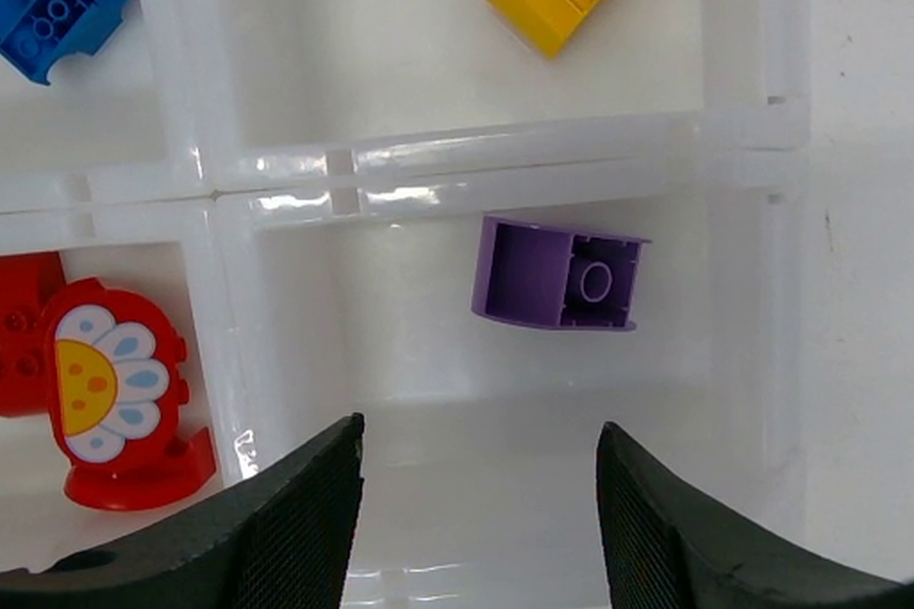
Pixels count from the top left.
Along its longest axis, how long is the purple two-stud brick? 5.2 centimetres
Judging by the image, how wide do you think the purple two-stud brick is? 3.1 centimetres
Range to the purple two-stud brick? 21.7 centimetres
Guess how far the red lego located at [0, 295] is from the lens. 24.3 centimetres
I need the actual distance from the red lego located at [0, 295] to the purple two-stud brick located at [545, 277], not the on-screen one. 19.1 centimetres
